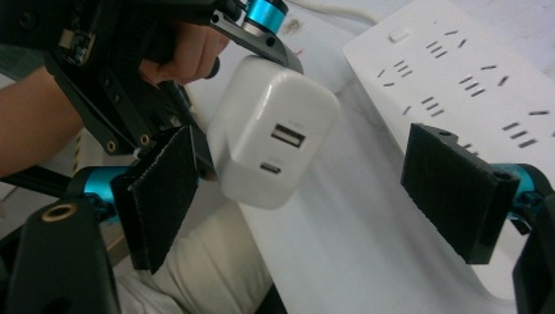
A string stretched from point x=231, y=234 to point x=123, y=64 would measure 353 mm.
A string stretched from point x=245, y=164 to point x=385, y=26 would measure 192 mm.
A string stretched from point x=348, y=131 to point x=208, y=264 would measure 327 mm.
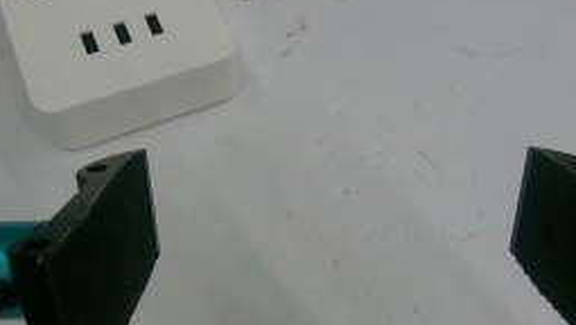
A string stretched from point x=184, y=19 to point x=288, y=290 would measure 125 mm.
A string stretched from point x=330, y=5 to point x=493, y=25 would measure 91 mm.
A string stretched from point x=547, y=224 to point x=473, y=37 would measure 197 mm.
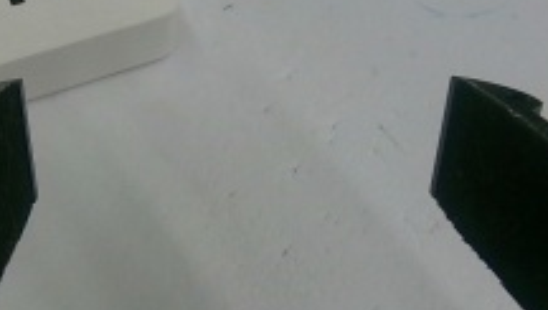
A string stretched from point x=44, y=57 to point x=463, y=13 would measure 195 mm.
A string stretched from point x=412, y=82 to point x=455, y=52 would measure 30 mm.
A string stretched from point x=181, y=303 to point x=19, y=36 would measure 110 mm.
